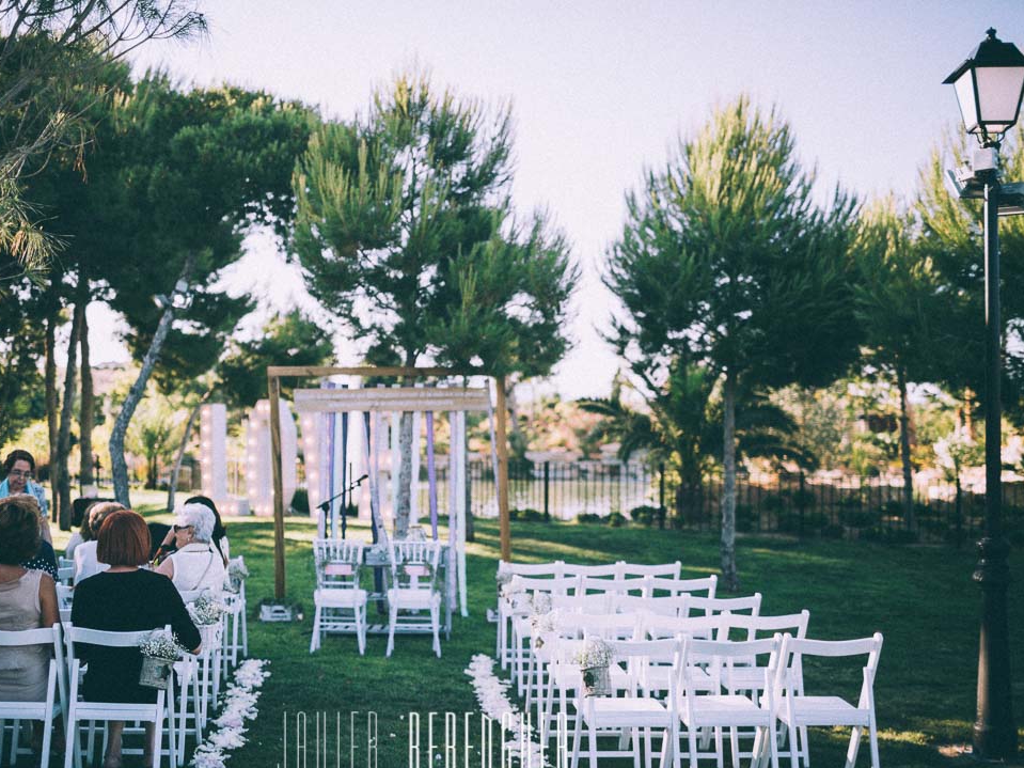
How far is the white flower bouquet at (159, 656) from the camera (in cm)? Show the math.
Edge pixels: (161, 629), (161, 690)
Actual size ≈ 29.7 cm
Size in the image = 690 - 629 = 61 px
Focal length ≈ 940 px
Depth = focal length × actual size / size in the image = 940 × 29.7 / 61 = 457.7 cm
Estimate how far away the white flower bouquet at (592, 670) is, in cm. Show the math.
Edge pixels: (596, 637), (592, 696)
Actual size ≈ 29.8 cm
Size in the image = √((596 - 592)² + (696 - 637)²) = 59 px
Depth = focal length × actual size / size in the image = 940 × 29.8 / 59 = 474.8 cm
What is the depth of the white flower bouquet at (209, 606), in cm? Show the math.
Edge pixels: (186, 605), (228, 605)
Actual size ≈ 25.6 cm
Size in the image = 228 - 186 = 42 px
Depth = focal length × actual size / size in the image = 940 × 25.6 / 42 = 573.0 cm
